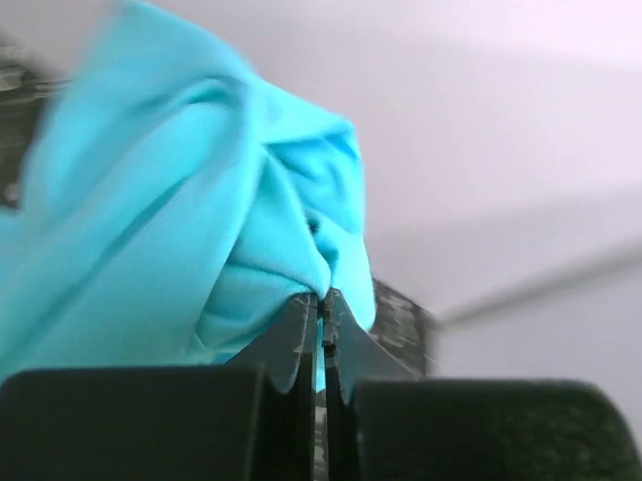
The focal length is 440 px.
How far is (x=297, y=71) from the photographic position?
608mm

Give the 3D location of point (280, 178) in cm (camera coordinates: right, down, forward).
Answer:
(-1.3, -1.9, 13.8)

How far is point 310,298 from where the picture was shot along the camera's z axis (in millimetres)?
129

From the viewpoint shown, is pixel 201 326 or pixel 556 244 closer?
pixel 201 326

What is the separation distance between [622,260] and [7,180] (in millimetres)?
1079

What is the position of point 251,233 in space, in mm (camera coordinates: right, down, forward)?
(-21, -2, 130)

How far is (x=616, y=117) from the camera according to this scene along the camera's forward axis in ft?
2.100

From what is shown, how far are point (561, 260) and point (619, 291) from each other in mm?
124

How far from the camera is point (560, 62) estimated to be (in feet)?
1.890

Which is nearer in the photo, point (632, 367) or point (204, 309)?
point (204, 309)

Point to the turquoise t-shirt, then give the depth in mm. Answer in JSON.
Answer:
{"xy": [181, 215], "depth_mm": 126}

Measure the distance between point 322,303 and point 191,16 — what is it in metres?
0.544

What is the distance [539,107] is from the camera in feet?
2.081

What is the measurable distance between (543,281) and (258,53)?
0.795 metres

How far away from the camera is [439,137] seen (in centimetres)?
68.9

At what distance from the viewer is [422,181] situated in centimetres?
76.8

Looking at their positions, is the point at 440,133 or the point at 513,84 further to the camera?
the point at 440,133

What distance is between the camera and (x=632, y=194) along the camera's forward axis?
2.517ft
